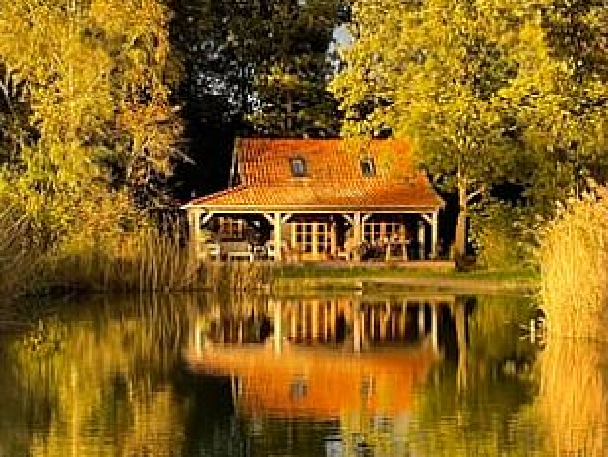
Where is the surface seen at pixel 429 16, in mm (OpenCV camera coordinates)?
(3677, -6189, 40131)

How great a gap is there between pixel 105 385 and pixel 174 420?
8.98 ft

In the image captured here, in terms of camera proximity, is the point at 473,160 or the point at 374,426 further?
the point at 473,160

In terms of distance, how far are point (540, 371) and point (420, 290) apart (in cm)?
1706

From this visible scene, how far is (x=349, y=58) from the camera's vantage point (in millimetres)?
44096

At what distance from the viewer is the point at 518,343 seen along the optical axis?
19.1m

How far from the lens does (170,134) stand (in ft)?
125

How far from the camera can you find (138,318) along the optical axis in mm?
24791

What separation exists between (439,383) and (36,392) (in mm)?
4308

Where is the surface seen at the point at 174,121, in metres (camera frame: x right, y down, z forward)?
(-3.73, -3.07, 38.93)

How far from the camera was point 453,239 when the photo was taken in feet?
147

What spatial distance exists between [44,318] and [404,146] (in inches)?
828

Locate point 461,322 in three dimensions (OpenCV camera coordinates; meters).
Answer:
(2.71, 1.61, 23.50)

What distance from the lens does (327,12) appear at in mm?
50430

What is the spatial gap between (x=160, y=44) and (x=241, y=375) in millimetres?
23801

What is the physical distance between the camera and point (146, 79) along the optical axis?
38866mm

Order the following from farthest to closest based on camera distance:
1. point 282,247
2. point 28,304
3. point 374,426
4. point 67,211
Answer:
point 282,247 > point 67,211 > point 28,304 > point 374,426

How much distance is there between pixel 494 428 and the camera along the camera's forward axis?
37.6 ft

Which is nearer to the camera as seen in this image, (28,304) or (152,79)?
(28,304)

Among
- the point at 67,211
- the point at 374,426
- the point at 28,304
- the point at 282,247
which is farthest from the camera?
the point at 282,247

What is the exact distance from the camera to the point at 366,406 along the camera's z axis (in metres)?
13.0

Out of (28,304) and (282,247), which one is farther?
(282,247)

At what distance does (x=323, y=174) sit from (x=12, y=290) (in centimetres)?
2289
